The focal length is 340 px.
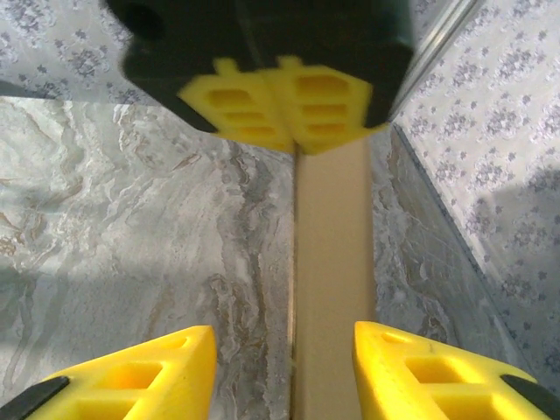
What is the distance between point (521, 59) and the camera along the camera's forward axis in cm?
51.5

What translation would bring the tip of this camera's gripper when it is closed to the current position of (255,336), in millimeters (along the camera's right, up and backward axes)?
(-31, -113, -309)

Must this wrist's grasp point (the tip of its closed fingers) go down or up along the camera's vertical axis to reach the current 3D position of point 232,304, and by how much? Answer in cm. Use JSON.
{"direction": "down", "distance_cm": 7.9}

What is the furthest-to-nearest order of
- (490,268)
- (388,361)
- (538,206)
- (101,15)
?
(490,268) → (538,206) → (101,15) → (388,361)

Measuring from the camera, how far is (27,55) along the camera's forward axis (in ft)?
1.56

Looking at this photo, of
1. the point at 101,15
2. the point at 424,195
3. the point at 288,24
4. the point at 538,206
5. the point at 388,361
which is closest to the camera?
the point at 288,24

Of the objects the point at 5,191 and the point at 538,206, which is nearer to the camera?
the point at 5,191

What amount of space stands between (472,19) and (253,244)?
1.770 ft

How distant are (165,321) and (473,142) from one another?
1.860 feet

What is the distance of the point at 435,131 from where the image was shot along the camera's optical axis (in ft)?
2.19

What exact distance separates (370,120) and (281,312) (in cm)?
38.0

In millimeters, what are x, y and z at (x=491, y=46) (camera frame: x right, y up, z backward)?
(346, 270, -557)

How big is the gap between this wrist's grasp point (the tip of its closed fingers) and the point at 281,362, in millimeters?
334

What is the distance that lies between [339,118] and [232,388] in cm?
36.2

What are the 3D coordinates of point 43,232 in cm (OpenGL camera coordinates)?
(-27.3, -2.5, -38.9)

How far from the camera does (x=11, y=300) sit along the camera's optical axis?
0.34 m

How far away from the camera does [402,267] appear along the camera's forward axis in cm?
53.0

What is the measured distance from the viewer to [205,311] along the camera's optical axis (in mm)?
399

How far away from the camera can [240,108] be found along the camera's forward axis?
7.6cm

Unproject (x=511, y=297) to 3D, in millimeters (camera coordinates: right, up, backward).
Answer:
(371, -140, -545)

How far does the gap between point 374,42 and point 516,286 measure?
2.043ft

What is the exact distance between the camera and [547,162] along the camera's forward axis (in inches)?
19.29

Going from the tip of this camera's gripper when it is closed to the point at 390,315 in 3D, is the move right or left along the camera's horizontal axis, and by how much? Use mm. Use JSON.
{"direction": "right", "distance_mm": 152}

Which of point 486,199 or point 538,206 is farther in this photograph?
point 486,199

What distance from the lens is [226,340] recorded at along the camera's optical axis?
388 millimetres

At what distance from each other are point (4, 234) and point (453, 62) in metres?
0.73

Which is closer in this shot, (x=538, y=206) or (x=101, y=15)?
(x=101, y=15)
